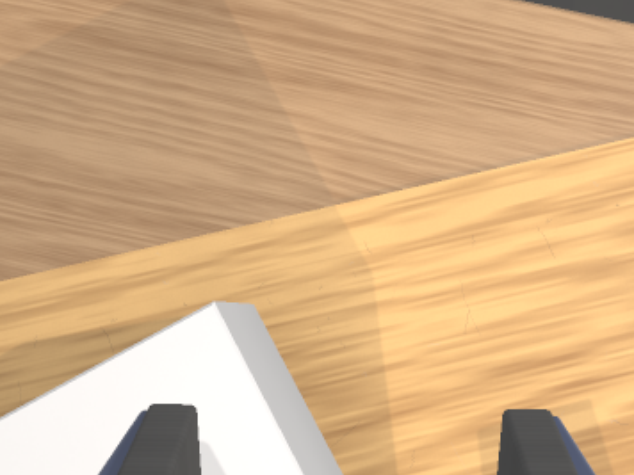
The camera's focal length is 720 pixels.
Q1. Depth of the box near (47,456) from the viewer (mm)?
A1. 186 millimetres

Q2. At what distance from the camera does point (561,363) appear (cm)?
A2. 25.7 centimetres

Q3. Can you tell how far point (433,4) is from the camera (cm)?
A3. 27.5 centimetres

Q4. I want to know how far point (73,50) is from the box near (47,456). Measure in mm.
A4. 160 millimetres

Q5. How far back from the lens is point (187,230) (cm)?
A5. 27.0 centimetres

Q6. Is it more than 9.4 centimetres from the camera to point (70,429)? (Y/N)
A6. Y

